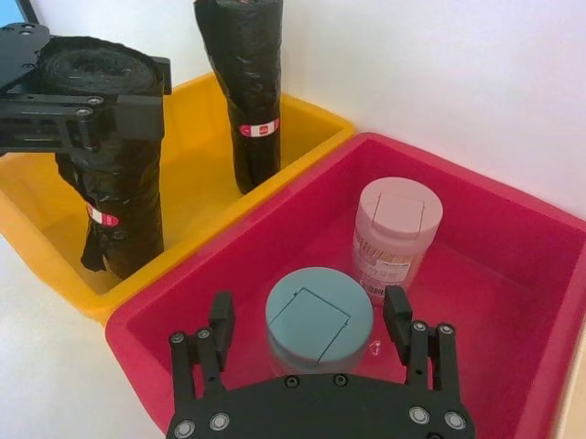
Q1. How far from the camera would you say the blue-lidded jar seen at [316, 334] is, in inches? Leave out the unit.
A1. 5.9

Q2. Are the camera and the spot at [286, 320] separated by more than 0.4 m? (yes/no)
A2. no

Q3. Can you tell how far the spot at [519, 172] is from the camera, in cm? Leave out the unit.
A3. 23.0

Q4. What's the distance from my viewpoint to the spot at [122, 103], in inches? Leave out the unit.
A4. 5.6

